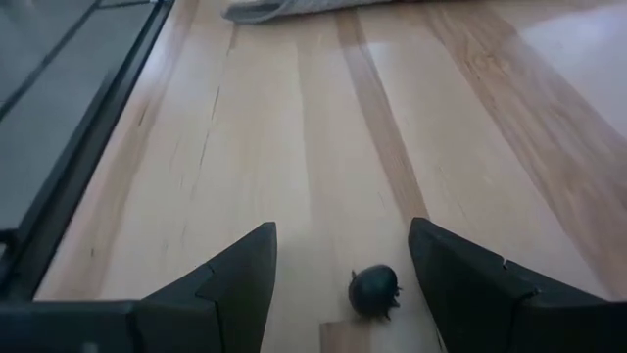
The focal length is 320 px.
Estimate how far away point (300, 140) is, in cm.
14.9
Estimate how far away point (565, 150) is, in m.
0.13
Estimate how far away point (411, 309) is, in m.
0.10
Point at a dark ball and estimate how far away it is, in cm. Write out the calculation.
Pixel: (373, 288)
Endpoints: (372, 316), (376, 264)
Size in the image = √((376 − 372)² + (316 − 264)²) = 52 px
Actual size ≈ 1.5 cm
Depth = focal length × actual size / size in the image = 320 × 1.5 / 52 = 9.2 cm
